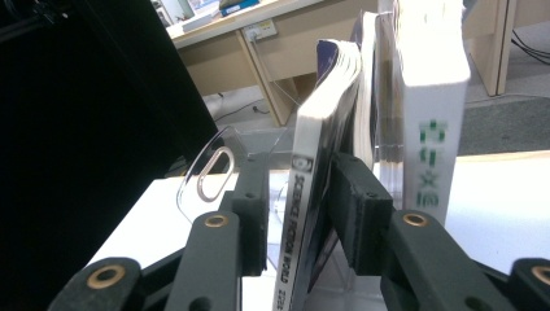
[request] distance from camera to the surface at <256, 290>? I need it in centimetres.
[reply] 34.3 centimetres
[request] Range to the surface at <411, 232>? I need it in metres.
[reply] 0.064 metres
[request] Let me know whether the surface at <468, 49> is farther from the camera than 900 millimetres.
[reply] Yep
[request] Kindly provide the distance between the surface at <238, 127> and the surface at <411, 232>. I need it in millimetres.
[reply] 2047 millimetres
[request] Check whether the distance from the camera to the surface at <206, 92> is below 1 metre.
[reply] Nope
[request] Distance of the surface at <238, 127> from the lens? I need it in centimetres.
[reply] 207.6 centimetres
